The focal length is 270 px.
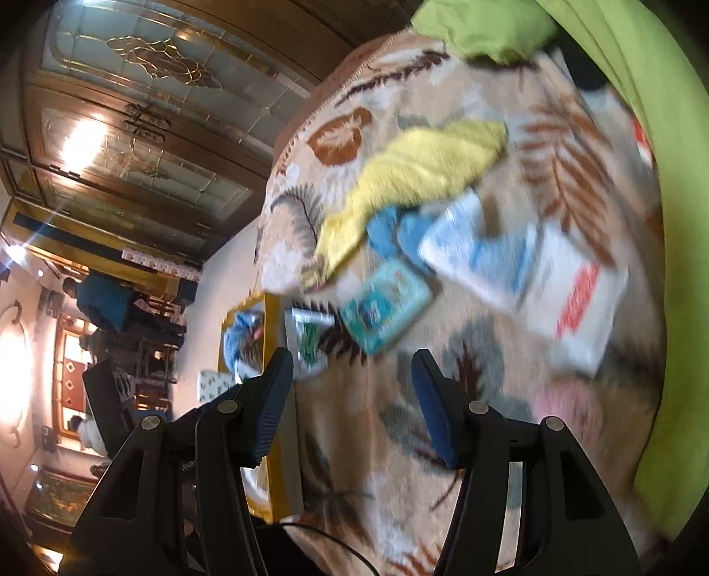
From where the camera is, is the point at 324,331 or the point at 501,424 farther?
the point at 324,331

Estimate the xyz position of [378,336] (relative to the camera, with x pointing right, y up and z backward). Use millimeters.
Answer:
(22, -39, -225)

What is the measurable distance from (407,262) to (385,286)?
0.03m

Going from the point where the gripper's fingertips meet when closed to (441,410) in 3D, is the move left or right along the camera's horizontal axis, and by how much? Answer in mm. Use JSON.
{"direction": "right", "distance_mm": 28}

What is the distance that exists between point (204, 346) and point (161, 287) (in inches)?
37.93

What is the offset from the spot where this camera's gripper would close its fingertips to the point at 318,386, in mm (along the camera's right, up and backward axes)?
(-38, -70, -160)

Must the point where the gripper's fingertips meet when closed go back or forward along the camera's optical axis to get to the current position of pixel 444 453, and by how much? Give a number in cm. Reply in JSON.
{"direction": "back", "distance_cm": 6.1}

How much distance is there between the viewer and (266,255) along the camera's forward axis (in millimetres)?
445

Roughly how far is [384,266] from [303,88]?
99.6cm

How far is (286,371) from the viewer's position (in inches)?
4.34

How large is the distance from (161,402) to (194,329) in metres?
1.34

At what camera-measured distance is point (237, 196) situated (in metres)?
1.55

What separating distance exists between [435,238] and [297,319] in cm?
19.2

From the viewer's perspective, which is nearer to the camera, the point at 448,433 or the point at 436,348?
the point at 448,433

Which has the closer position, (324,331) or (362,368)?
(362,368)

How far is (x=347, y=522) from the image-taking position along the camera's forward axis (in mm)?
215

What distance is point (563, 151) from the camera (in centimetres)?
15.0

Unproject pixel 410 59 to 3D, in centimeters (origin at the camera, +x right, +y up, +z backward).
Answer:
(9.3, 36.3, -30.9)

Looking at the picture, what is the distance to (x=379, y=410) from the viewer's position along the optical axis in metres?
0.23

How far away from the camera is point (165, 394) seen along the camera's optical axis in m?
2.59

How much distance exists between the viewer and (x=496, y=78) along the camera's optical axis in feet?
0.68

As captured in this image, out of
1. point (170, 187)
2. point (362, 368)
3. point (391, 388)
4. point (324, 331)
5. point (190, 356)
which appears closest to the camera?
point (391, 388)

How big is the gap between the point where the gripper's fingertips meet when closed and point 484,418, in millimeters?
72

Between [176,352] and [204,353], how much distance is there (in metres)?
1.18

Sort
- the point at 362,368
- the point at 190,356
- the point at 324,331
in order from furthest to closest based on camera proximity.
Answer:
the point at 190,356 > the point at 324,331 > the point at 362,368

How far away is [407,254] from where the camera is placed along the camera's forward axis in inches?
8.91

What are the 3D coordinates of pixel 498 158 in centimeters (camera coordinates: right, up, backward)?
(13.1, 11.7, -19.7)
